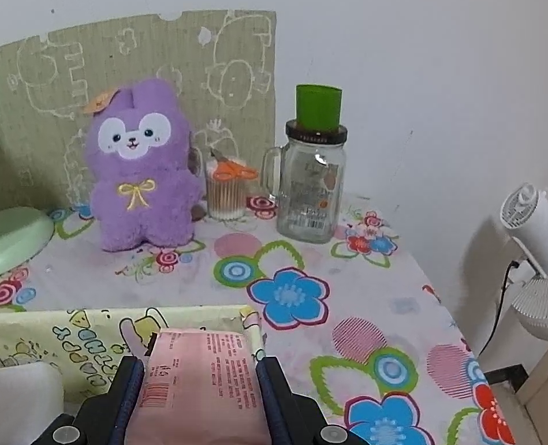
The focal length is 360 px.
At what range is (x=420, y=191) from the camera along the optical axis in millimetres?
600

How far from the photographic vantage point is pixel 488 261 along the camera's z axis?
71.2 cm

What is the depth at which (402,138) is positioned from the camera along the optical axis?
1.795 feet

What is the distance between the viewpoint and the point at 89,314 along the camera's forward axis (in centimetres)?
18.1

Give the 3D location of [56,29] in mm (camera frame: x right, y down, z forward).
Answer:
(-276, -285, 375)

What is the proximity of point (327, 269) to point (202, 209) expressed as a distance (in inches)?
7.82

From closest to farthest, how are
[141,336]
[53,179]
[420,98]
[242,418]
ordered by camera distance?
[242,418]
[141,336]
[53,179]
[420,98]

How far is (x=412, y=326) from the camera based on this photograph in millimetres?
326

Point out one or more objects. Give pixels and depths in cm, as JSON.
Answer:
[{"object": "pink soft packet", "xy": [201, 395], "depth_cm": 9.5}]

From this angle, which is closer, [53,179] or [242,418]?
[242,418]

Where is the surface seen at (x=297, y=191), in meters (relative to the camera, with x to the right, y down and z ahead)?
(0.028, -0.036, 0.411)

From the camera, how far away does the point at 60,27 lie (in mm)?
375

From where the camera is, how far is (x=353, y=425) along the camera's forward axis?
0.23 meters

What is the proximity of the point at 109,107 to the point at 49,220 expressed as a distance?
19.2 centimetres

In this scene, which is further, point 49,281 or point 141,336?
point 49,281

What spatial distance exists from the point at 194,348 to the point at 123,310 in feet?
0.28

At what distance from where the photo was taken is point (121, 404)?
7.6 centimetres

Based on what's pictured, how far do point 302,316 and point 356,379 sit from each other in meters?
0.08
